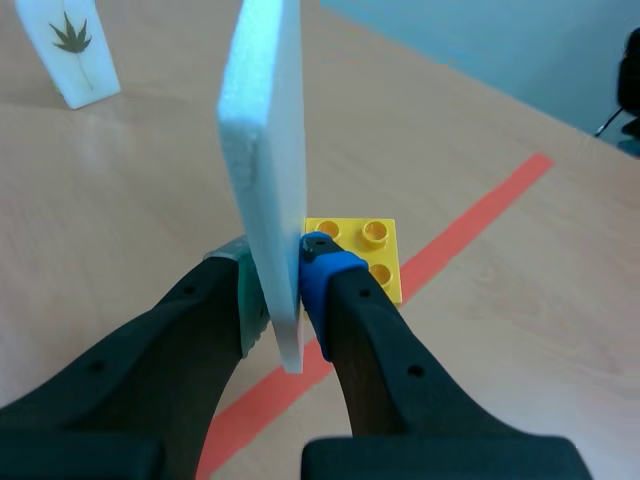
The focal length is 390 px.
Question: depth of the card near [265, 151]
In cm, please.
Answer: Depth: 6.3 centimeters.

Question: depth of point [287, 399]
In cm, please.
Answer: Depth: 20.3 centimeters.

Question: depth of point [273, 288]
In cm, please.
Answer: Depth: 9.4 centimeters.

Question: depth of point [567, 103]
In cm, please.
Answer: Depth: 89.4 centimeters.

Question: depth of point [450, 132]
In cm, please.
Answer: Depth: 40.2 centimeters.

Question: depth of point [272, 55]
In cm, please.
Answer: Depth: 6.7 centimeters.

